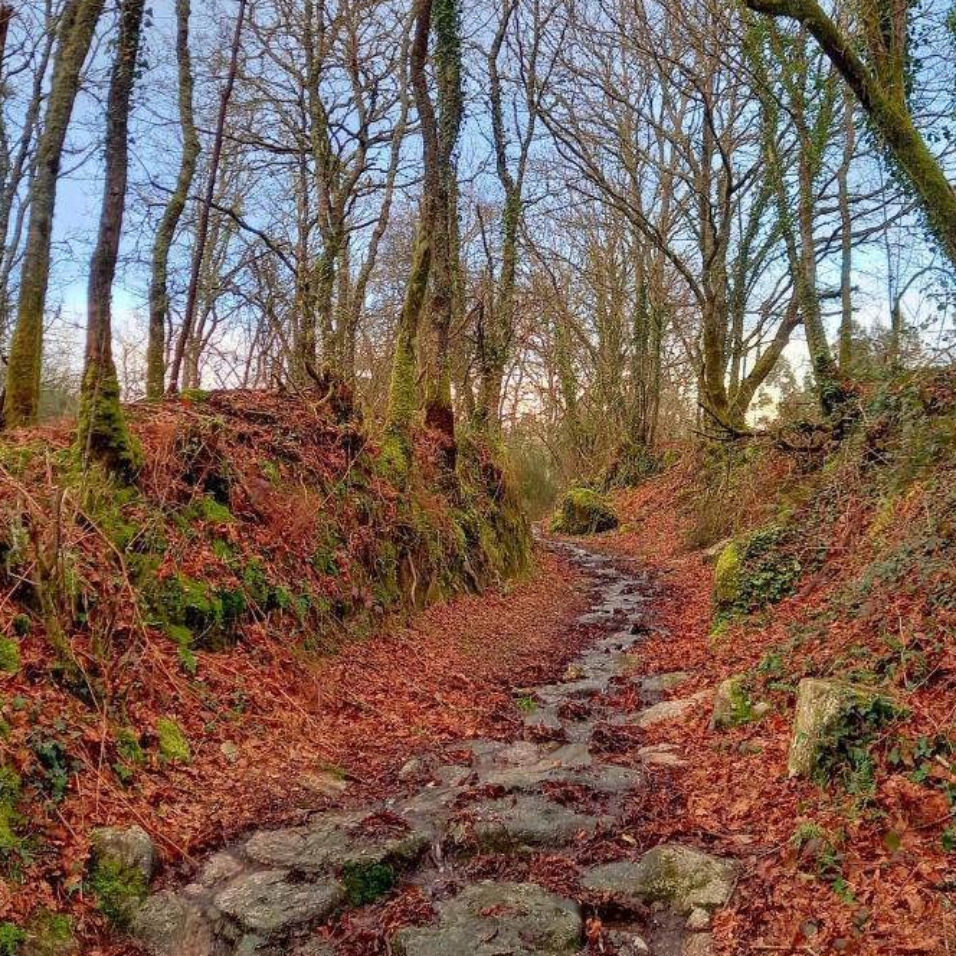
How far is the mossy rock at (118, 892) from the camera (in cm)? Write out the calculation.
Endpoints: (117, 862), (118, 927)
True span ≈ 27.9 cm
Apparent span = sqrt((118 - 117)^2 + (927 - 862)^2) = 65 px
Focal length ≈ 850 px
Distance from the camera = focal length * true span / apparent span = 850 * 27.9 / 65 = 364.8 cm
